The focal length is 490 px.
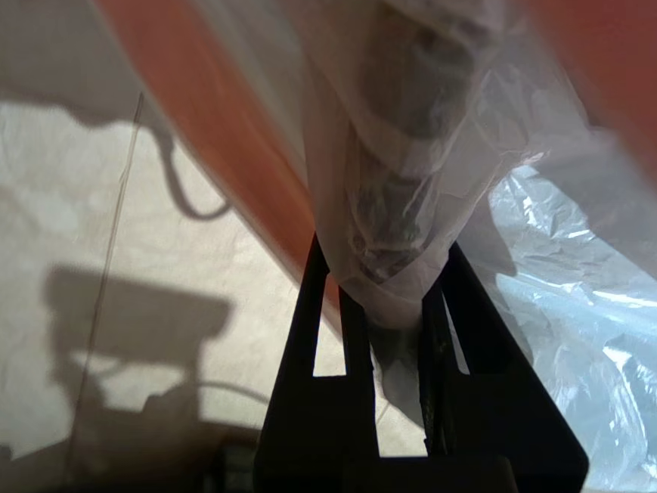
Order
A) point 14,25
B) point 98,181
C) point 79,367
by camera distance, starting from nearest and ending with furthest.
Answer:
point 14,25 → point 98,181 → point 79,367

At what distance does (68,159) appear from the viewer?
355 mm

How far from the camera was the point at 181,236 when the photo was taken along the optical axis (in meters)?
0.399

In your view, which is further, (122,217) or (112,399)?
(112,399)

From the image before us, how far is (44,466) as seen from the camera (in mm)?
517

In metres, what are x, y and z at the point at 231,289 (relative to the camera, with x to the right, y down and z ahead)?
(-0.085, 0.037, 0.433)

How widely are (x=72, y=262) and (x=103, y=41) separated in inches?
7.01

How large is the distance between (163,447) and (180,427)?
3.6cm

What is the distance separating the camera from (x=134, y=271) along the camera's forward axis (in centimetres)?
41.2

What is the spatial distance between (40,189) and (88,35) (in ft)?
0.395

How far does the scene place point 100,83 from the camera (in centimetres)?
33.0

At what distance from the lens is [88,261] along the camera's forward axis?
0.400 meters

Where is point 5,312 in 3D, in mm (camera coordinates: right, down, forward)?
(-272, 56, 415)

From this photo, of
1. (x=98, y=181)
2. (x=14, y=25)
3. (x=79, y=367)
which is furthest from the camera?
(x=79, y=367)

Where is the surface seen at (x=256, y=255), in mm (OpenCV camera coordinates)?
(-61, 7, 419)

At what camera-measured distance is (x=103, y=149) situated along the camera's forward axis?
354mm

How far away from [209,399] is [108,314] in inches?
5.46

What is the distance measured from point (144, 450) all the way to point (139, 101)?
14.71 inches

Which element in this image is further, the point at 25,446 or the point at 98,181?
the point at 25,446

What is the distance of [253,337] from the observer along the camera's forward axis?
46.6 centimetres

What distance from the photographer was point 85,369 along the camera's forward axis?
459 millimetres

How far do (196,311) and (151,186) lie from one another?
0.125m

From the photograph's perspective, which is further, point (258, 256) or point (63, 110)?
point (258, 256)
